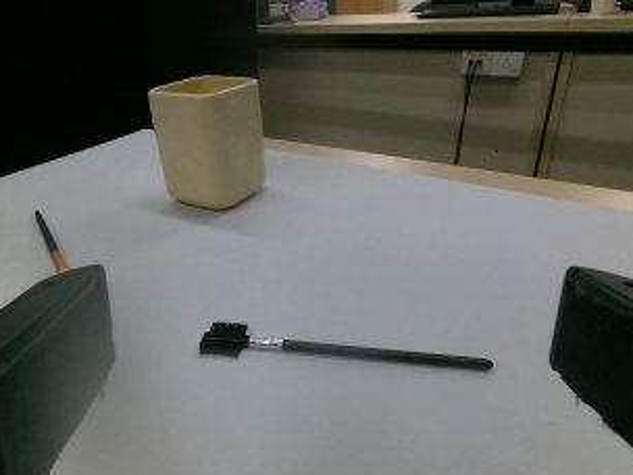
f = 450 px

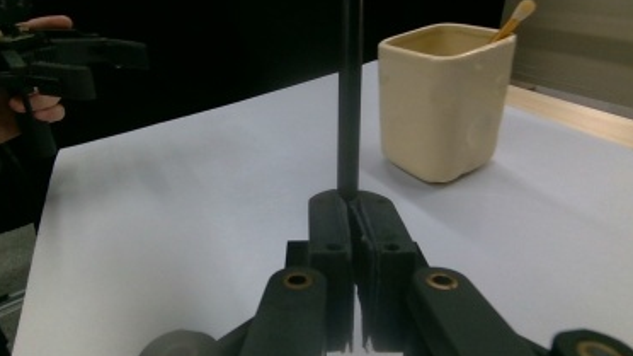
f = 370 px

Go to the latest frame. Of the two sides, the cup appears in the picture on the right.
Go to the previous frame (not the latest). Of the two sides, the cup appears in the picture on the left.
